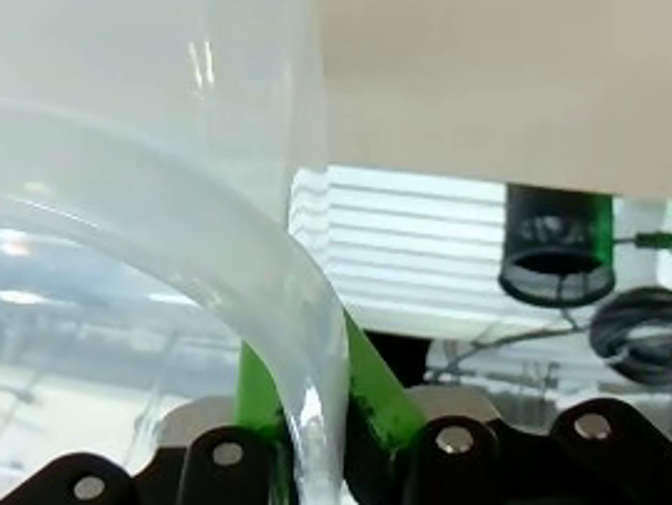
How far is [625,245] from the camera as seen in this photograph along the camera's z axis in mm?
651

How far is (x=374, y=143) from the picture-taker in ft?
1.389

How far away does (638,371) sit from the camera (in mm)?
844

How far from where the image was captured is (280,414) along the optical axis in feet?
0.406

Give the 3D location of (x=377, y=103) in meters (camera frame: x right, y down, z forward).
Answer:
(0.019, -0.066, 0.398)

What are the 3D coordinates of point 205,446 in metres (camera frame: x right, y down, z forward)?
(-0.016, 0.025, 0.113)

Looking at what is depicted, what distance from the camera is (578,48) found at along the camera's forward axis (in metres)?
0.348

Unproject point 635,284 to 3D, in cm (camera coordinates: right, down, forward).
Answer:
(25.2, 3.1, 73.2)

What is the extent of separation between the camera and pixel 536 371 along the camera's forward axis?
932mm

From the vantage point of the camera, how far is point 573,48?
348 millimetres

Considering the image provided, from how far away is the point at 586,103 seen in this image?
376 mm

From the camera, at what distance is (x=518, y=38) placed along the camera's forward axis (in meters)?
0.350
